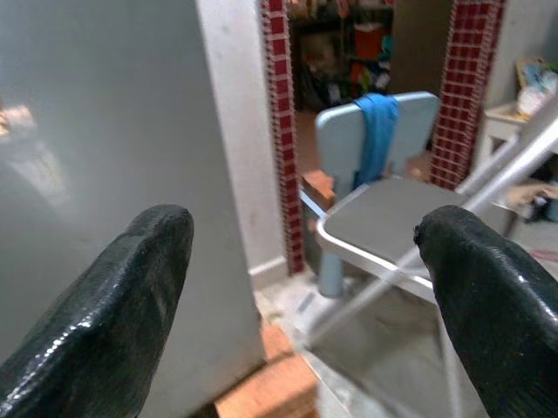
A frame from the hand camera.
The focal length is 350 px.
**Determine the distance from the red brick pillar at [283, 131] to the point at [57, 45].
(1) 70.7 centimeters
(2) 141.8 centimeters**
(1) 70.7 centimeters

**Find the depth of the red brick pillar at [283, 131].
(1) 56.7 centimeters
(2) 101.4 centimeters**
(2) 101.4 centimeters

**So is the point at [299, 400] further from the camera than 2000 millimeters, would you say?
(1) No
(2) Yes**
(1) No

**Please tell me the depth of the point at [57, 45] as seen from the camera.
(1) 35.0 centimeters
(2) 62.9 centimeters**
(1) 35.0 centimeters

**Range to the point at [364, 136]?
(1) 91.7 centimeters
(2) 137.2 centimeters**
(1) 91.7 centimeters

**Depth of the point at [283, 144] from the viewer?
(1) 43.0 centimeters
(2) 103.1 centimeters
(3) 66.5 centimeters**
(2) 103.1 centimeters

